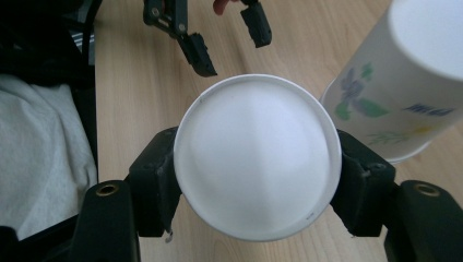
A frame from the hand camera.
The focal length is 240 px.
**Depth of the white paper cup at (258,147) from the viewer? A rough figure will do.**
8 centimeters

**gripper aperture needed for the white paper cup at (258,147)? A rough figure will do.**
5 centimeters

